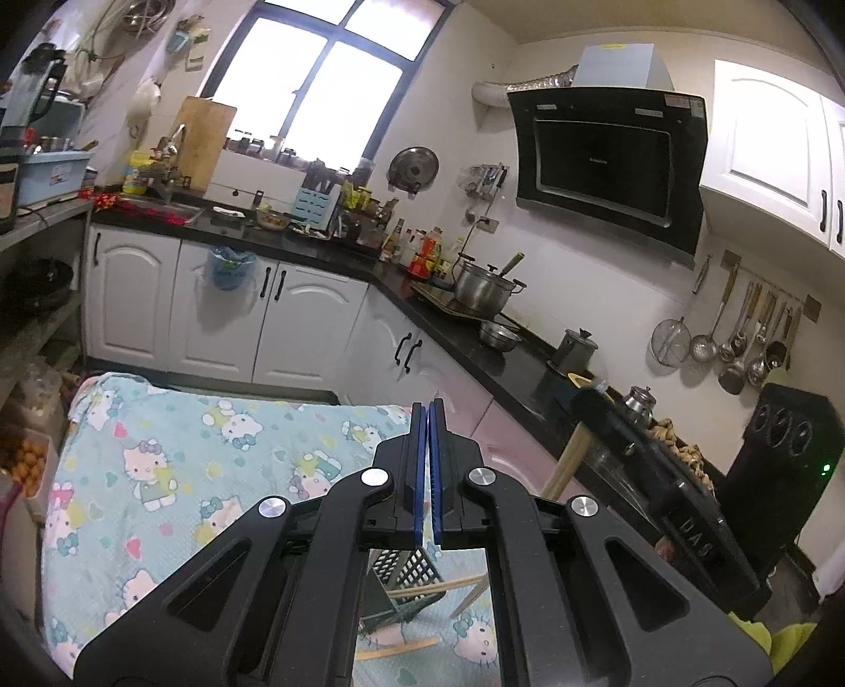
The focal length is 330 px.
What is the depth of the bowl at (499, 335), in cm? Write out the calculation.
True size ≈ 12.5 cm
Edge pixels: (480, 328), (515, 345)
Size in the image = √((515 - 480)² + (345 - 328)²) = 39 px
Depth = focal length × true size / size in the image = 330 × 12.5 / 39 = 105.8 cm
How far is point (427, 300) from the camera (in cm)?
121.5
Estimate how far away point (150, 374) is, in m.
1.028
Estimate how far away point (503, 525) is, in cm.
6.0
